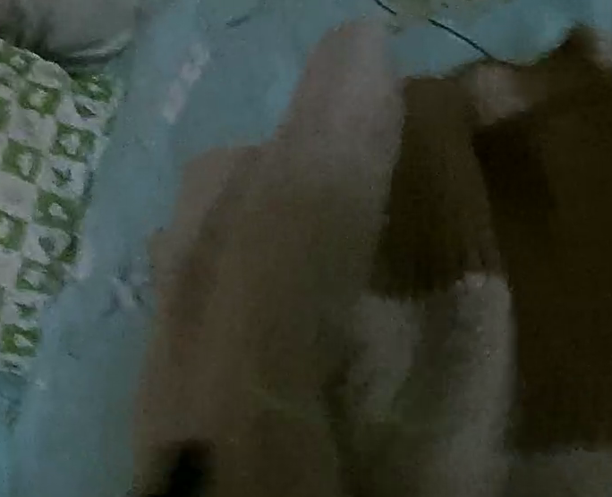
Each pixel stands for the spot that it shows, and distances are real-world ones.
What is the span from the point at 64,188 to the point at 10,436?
0.947 feet

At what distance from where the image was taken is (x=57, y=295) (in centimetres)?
51.9

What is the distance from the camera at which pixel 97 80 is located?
1.794 feet

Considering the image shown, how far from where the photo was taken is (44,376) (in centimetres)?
49.3

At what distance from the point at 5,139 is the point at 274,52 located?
0.353m

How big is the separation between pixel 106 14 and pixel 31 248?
0.806 ft

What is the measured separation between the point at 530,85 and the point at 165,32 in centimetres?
39.0

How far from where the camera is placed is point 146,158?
1.305 ft

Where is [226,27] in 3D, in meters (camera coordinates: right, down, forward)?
(-0.051, -0.147, 0.343)

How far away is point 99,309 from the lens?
38.9cm

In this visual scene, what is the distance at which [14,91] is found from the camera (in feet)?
1.635

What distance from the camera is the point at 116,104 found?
53.5 cm

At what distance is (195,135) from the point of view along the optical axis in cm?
33.6

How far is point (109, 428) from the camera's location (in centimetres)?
31.6

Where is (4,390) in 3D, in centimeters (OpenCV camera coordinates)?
(-37.7, 16.5, 60.2)

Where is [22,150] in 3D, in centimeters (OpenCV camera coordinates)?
(-28.0, -10.5, 49.8)

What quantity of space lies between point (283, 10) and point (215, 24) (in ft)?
0.305
